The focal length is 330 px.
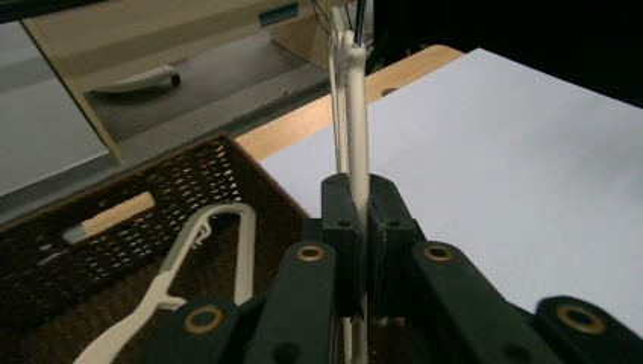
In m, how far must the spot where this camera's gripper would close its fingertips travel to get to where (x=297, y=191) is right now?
0.330

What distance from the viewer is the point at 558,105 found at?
1.837ft

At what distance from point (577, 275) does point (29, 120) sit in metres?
1.496

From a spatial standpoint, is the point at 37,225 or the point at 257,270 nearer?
the point at 37,225

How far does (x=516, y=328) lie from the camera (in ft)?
0.172

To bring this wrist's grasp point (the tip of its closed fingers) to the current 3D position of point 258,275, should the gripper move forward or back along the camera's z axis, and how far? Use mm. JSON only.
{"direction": "forward", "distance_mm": 240}

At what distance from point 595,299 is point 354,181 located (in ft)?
1.229

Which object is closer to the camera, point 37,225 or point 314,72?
point 37,225

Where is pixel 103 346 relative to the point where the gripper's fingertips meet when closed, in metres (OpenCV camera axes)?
(-0.172, 0.115, 0.130)

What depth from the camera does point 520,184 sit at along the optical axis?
43.9 centimetres

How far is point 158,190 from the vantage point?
1.088ft

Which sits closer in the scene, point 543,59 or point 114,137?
point 543,59

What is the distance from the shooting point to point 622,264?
13.92 inches

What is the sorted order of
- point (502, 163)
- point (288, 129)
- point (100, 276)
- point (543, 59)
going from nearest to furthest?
point (100, 276) → point (502, 163) → point (288, 129) → point (543, 59)

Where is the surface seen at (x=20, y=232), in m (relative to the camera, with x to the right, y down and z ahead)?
(-0.250, 0.042, 0.271)

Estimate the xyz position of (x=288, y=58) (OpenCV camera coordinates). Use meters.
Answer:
(-0.201, -0.755, 2.003)

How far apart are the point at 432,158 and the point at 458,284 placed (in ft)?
1.440

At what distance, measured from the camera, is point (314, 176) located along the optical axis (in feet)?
1.507

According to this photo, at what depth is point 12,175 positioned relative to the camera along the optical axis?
1149mm

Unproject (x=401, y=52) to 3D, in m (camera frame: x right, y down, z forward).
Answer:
(0.403, -0.661, 1.670)

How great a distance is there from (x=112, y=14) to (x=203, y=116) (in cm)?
56.9

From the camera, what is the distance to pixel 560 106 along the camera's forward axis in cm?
55.5

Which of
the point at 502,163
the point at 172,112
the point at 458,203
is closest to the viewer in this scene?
the point at 458,203

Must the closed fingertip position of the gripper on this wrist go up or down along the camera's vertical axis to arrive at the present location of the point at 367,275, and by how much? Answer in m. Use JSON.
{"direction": "down", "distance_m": 0.018}

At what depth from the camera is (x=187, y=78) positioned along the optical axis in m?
1.870

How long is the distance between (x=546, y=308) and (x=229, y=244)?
355 mm

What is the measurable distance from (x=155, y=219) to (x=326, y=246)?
1.074ft
